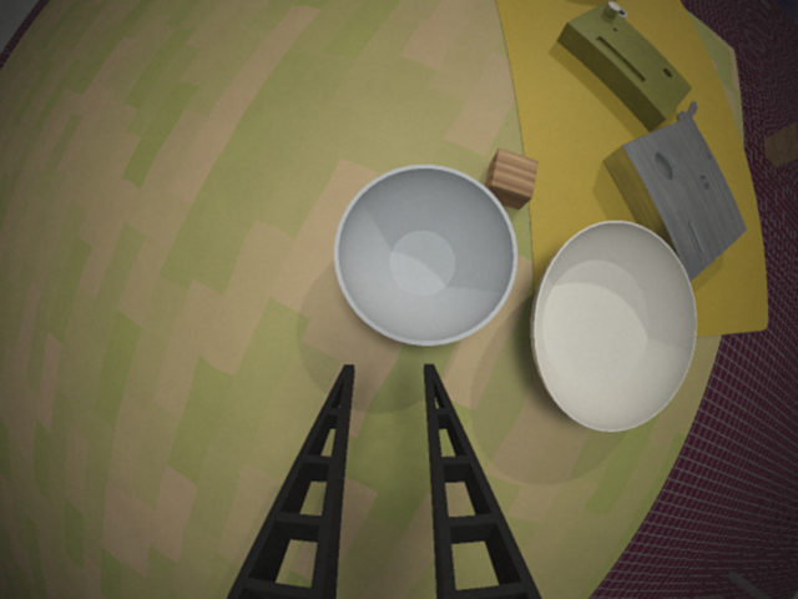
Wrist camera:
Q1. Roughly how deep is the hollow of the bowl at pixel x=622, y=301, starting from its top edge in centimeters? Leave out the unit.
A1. 3.2

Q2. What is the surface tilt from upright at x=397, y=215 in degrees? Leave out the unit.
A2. 42

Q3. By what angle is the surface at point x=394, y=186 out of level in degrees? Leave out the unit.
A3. 68

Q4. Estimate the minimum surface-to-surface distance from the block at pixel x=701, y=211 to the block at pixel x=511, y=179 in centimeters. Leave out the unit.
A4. 6.8

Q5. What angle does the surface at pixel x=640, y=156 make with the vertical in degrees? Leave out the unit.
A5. 90

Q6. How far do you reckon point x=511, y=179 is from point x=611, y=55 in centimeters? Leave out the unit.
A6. 15.9

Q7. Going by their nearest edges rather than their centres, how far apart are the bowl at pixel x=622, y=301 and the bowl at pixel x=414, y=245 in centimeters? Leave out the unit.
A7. 1.5

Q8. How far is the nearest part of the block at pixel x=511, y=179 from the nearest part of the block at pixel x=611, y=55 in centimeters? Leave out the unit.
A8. 12.8

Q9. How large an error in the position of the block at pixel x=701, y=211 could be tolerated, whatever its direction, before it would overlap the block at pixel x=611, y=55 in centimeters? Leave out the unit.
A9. 0.5

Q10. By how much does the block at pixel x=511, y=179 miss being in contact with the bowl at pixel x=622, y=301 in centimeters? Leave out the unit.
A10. 3.3

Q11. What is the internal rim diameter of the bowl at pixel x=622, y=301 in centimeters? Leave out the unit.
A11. 12.1

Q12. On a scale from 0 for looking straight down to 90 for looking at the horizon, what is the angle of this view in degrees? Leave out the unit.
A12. 3

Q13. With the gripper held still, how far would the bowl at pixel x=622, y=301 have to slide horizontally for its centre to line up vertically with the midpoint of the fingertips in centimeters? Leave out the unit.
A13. 13.5

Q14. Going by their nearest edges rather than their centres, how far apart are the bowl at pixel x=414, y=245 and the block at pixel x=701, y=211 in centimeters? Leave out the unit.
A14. 11.1

